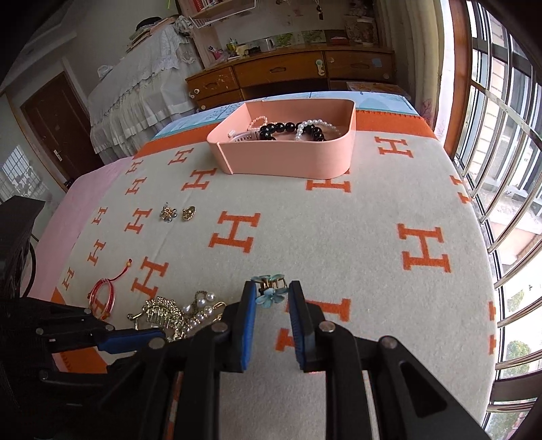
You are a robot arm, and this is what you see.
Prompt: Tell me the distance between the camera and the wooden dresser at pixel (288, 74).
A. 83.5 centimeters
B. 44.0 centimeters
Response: A

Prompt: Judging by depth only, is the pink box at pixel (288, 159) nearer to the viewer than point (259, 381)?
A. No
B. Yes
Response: A

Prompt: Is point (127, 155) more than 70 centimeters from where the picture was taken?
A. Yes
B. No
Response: A

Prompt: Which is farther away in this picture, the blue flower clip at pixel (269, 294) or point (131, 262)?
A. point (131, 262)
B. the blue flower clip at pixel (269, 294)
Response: A

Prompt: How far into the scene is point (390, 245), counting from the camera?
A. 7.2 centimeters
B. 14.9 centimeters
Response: B

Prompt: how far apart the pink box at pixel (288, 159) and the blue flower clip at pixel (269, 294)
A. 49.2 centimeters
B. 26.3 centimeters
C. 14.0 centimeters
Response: C

